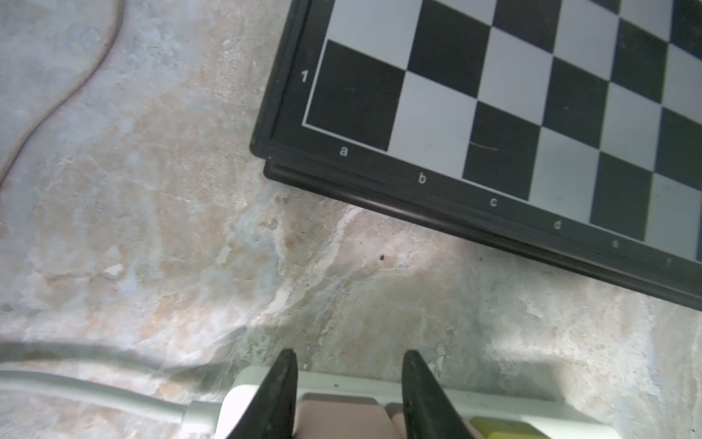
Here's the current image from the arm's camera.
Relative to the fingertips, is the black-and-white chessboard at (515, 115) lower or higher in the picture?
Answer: higher
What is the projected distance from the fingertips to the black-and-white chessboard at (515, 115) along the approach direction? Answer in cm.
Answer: 7.0 cm
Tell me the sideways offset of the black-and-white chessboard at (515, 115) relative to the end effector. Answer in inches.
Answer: 3.3 in to the right
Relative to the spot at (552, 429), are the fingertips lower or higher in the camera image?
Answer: higher
